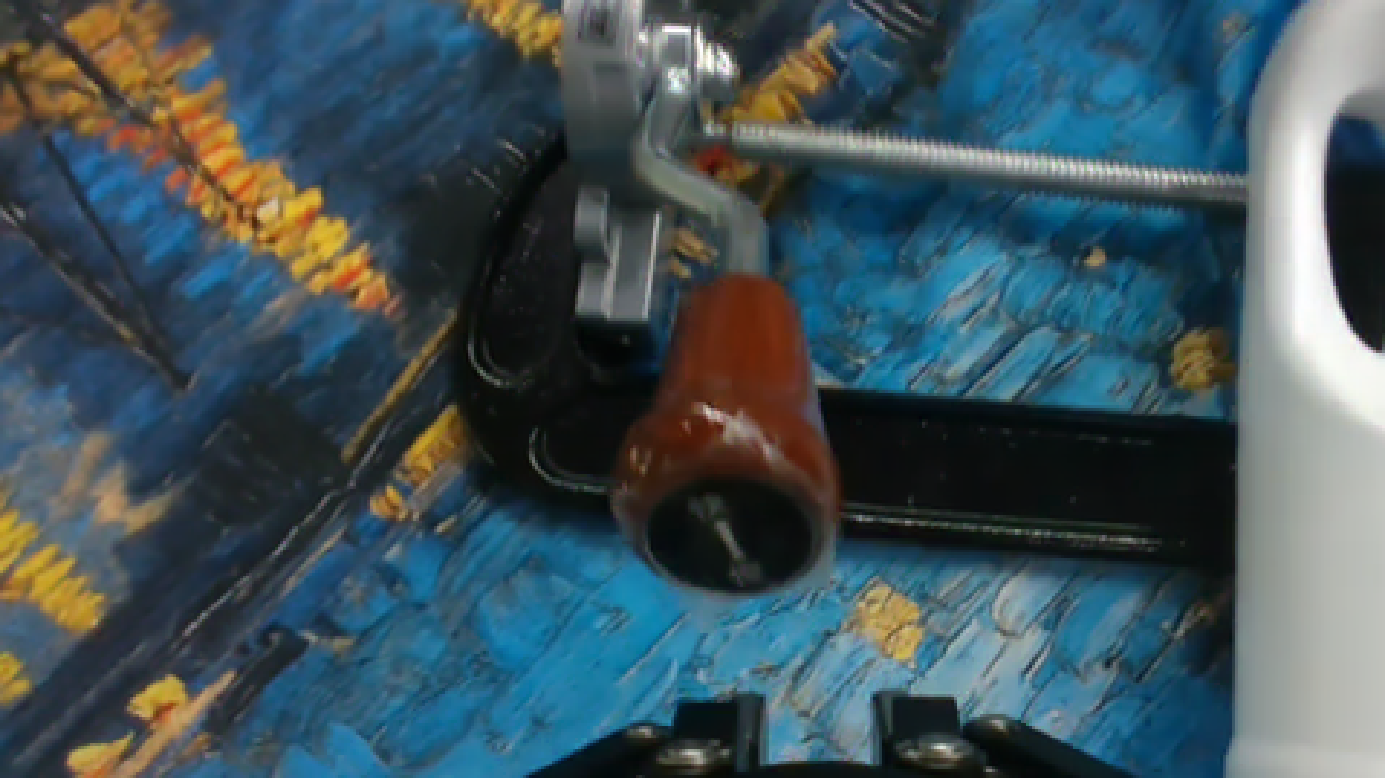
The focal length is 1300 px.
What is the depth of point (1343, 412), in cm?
32.8
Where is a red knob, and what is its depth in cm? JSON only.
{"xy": [724, 481], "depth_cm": 22.4}
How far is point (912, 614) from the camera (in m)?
0.394
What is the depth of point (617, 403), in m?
0.405
